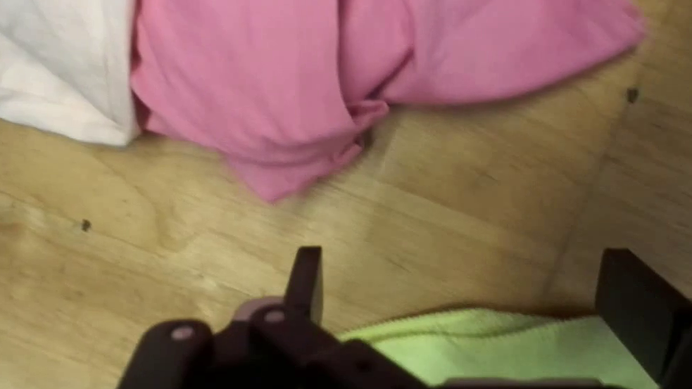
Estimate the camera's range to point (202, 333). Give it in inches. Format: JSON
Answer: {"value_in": 4.2}
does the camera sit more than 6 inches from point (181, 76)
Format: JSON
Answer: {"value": true}
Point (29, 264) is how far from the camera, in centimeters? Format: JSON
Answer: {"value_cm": 28.0}
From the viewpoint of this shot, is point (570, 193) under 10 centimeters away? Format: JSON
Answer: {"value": false}
